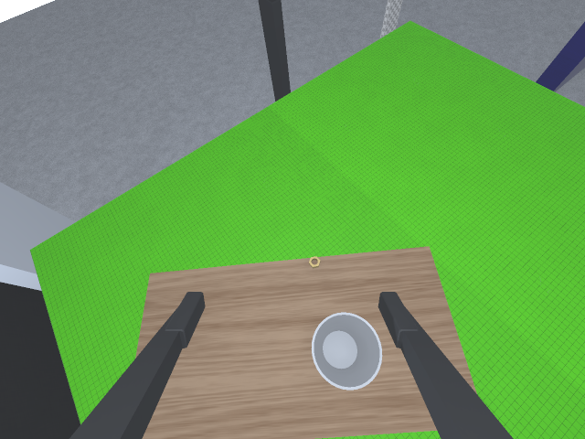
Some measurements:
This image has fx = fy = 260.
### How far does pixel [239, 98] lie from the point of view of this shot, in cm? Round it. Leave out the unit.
198

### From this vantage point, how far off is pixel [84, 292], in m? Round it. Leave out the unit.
0.52

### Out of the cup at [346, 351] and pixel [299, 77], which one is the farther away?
pixel [299, 77]

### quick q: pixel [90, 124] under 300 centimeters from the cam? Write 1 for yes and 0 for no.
1

